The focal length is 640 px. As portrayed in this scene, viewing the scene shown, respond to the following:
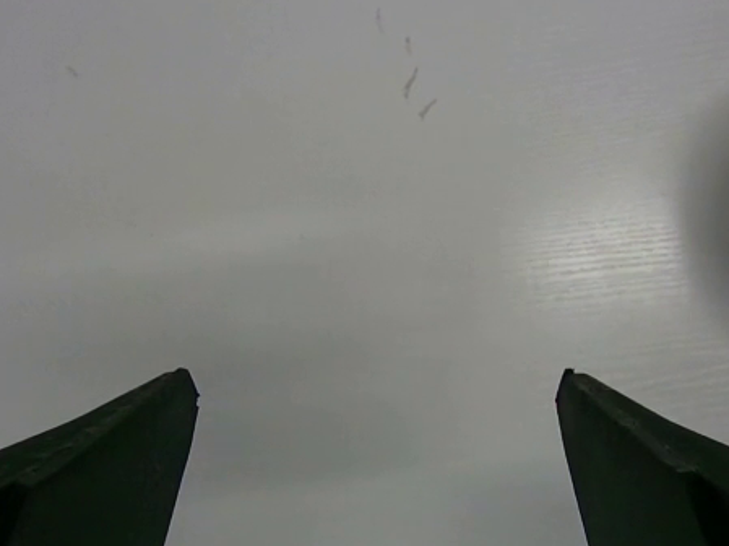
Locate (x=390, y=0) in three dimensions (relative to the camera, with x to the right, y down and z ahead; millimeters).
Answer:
(15, -151, 360)

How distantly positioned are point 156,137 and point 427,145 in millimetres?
157

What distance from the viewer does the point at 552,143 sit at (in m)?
0.348

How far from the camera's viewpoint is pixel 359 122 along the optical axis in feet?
1.189

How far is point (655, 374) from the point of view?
339 mm

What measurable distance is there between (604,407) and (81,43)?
0.376 metres

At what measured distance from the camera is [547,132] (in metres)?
0.348

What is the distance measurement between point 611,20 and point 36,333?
0.376 meters

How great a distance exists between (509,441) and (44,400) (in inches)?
10.88

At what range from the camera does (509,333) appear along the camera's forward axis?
13.79 inches

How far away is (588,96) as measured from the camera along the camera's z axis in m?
0.345

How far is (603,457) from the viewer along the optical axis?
0.113 meters

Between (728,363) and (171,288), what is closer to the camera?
(728,363)

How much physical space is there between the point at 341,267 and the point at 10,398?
218 millimetres

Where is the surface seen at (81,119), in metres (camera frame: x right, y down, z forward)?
(-0.164, -0.089, 0.385)

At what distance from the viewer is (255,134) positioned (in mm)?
370

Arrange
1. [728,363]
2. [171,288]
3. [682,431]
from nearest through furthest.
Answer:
[682,431], [728,363], [171,288]

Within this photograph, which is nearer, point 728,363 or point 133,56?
point 728,363

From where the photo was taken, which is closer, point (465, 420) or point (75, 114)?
point (465, 420)

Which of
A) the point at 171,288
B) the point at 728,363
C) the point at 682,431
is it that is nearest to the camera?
the point at 682,431

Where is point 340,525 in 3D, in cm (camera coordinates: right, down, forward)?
(-1.4, 14.7, 36.3)

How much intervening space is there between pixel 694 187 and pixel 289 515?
0.293 m

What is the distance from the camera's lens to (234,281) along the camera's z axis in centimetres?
37.2
